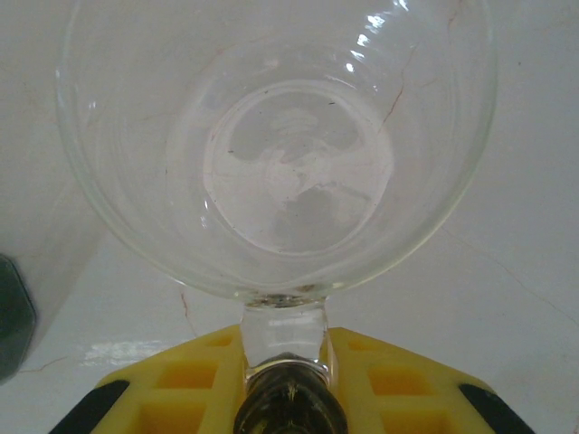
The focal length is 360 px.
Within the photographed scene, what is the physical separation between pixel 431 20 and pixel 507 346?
18.1 cm

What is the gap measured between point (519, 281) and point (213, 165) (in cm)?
18.1

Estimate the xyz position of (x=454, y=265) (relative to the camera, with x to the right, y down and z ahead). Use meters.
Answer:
(0.094, 0.027, 0.200)

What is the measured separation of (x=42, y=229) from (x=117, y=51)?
0.11 m

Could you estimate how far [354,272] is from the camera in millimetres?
170

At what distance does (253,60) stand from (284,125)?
3.4 cm

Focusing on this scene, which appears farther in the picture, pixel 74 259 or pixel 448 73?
pixel 74 259

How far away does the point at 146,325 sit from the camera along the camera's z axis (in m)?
0.20

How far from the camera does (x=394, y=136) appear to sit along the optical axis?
162 millimetres

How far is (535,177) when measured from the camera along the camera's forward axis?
19.7cm

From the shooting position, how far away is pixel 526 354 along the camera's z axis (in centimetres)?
20.3

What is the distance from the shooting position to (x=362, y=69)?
0.16 m

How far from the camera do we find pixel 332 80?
161 millimetres

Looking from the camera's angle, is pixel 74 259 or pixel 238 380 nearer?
pixel 238 380

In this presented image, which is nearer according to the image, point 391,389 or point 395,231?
point 391,389

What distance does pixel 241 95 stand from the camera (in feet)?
0.54

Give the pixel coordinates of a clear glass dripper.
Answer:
(281,146)

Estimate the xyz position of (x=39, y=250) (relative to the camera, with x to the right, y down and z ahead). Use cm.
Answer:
(-14.2, 1.9, 20.1)
